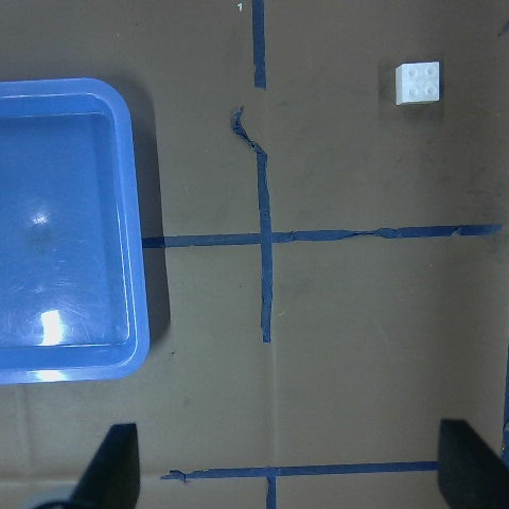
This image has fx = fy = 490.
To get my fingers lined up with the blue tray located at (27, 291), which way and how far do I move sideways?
Measured left/right from the fingertips, the blue tray sits 0.224m left.
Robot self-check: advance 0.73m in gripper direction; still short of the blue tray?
no
